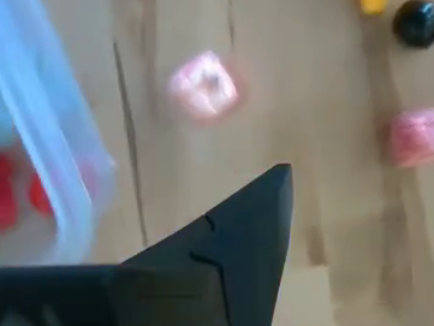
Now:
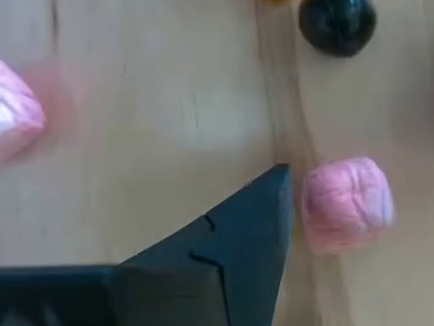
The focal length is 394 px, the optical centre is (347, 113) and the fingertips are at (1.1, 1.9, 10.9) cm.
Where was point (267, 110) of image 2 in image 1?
[369, 82]
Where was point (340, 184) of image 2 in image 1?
[416, 122]
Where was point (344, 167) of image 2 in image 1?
[418, 113]
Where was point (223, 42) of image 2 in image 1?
[341, 41]
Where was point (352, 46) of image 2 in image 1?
[427, 42]
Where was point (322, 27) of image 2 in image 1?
[412, 34]
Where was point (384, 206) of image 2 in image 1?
out of view
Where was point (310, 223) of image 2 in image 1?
[397, 146]
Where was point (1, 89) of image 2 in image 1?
[224, 76]
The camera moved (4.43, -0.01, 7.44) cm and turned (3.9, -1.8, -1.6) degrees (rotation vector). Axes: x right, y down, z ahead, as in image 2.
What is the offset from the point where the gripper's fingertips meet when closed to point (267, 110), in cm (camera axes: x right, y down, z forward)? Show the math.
In image 1: (369, 82)
Lens distortion: small
Corrected for the turn = (369, 82) rotated by (-3.9, 1.8, 1.6) degrees = (382, 110)
Parallax in x = 382 − 267 = 115 px
Pixels from centre = 382 − 347 = 35 px
Depth = (focal length × move right − pixels from centre × move ahead) ÷ parallax = (394 × 4.43 − 35 × 7.44) ÷ 115 = (1745.42 − 260.4) ÷ 115 = 1485.02 ÷ 115 = 12.9 cm
Right of the camera = (x − centre x) × depth ÷ focal length = (267 − 347) × 12.9 ÷ 394 = -2.6 cm
Down from the camera = (y − centre y) × depth ÷ focal length = (110 − 113) × 12.9 ÷ 394 = -0.1 cm
From the fingertips = (right, down, depth) − fingertips = (-2.6, -0.1, 12.9) − (1.1, 1.9, 10.9) = (-3.7, -2.0, 2.0) cm
Between the fingers? no
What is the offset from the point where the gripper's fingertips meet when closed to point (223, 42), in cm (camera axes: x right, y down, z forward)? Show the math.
In image 1: (341, 41)
Lens distortion: small
Corrected for the turn = (341, 41) rotated by (-3.9, 1.8, 1.6) degrees = (355, 68)
Parallax in x = 355 − 223 = 132 px
Pixels from centre = 355 − 347 = 8 px
Depth = (focal length × move right − pixels from centre × move ahead) ÷ parallax = (394 × 4.43 − 8 × 7.44) ÷ 132 = (1745.42 − 59.52) ÷ 132 = 1685.9 ÷ 132 = 12.8 cm
Right of the camera = (x − centre x) × depth ÷ focal length = (223 − 347) × 12.8 ÷ 394 = -4.0 cm
Down from the camera = (y − centre y) × depth ÷ focal length = (42 − 113) × 12.8 ÷ 394 = -2.3 cm
From the fingertips = (right, down, depth) − fingertips = (-4.0, -2.3, 12.8) − (1.1, 1.9, 10.9) = (-5.1, -4.2, 1.9) cm
Between the fingers? no
